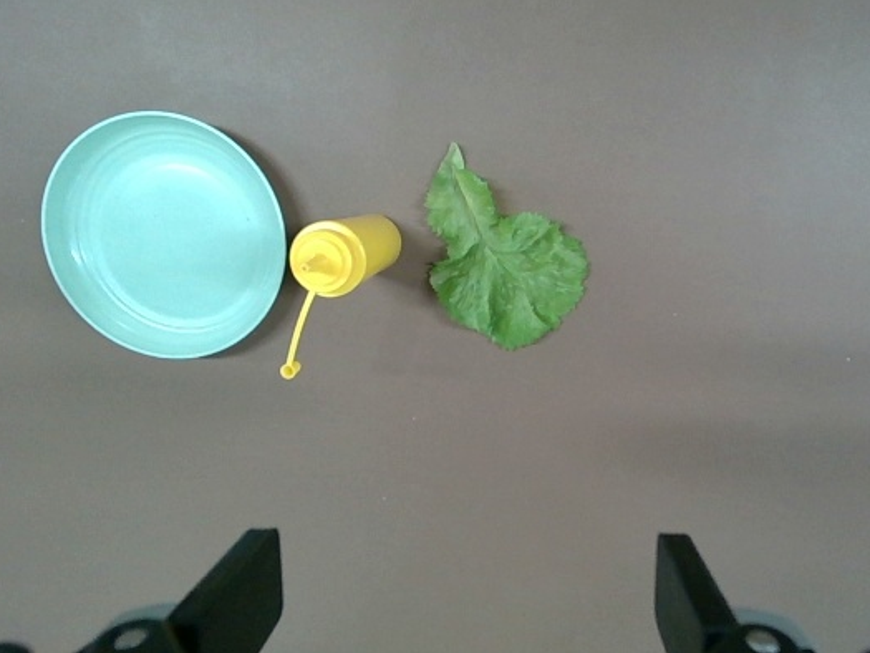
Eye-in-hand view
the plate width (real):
20 centimeters.
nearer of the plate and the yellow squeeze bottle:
The yellow squeeze bottle.
